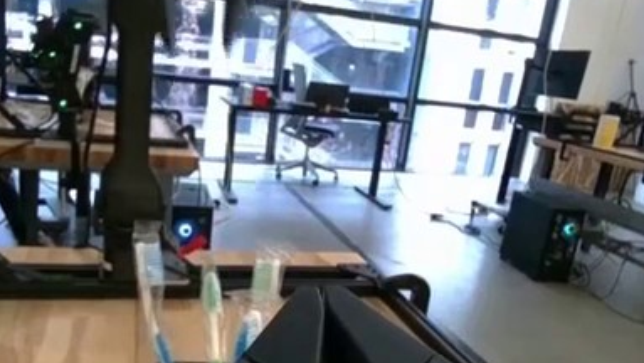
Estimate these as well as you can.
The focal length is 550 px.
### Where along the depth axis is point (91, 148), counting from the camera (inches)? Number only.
62.2

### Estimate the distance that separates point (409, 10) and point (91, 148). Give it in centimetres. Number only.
387.3

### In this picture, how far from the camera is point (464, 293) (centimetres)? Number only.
293.1

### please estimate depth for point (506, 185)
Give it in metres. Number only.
4.623

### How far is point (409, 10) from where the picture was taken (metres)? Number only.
4.913

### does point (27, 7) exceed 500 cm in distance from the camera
no

